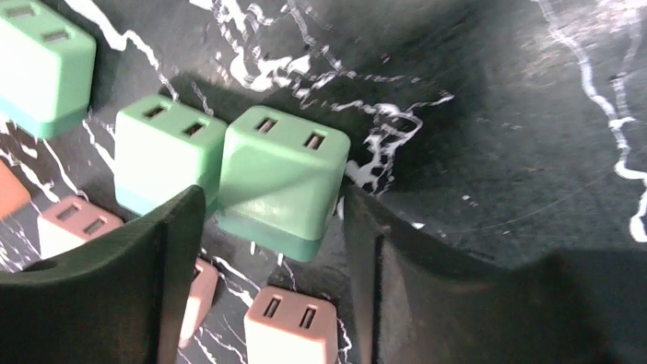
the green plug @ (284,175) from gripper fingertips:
20 mm
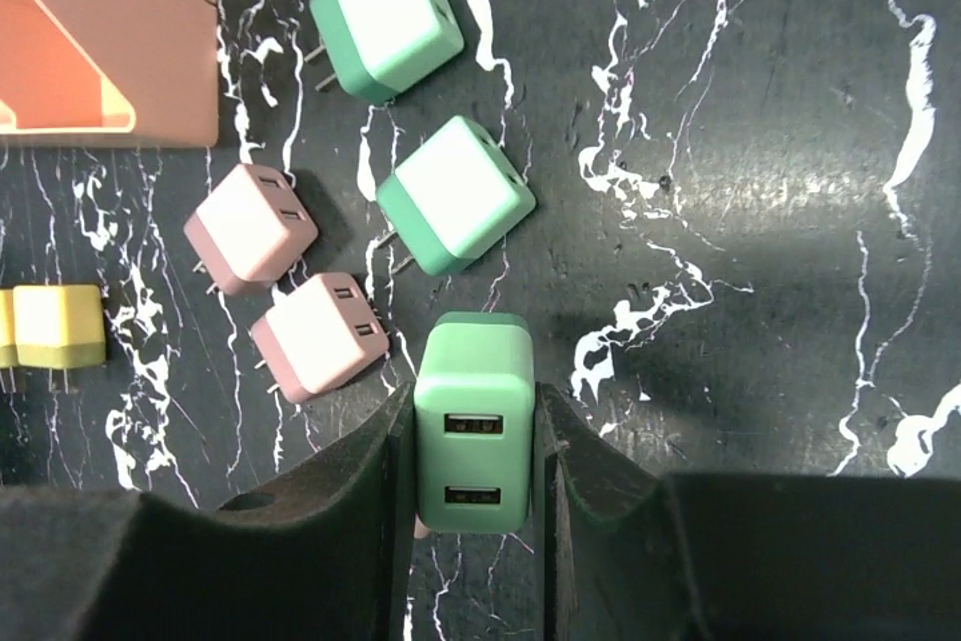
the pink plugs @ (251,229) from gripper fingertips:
149 mm
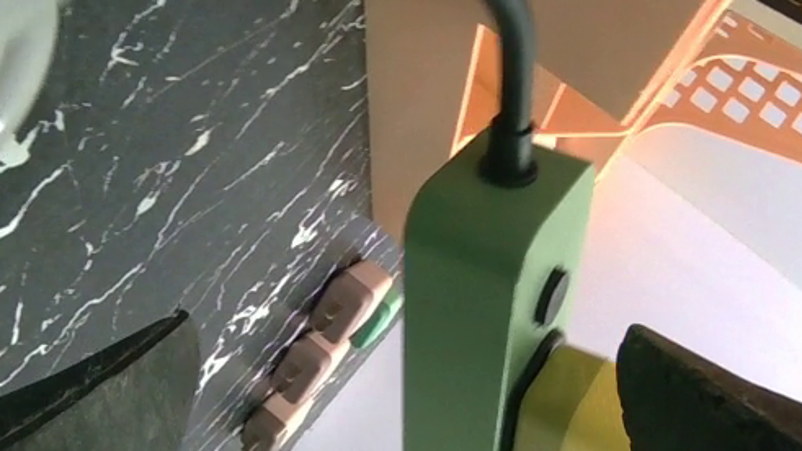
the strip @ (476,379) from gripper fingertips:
27 mm
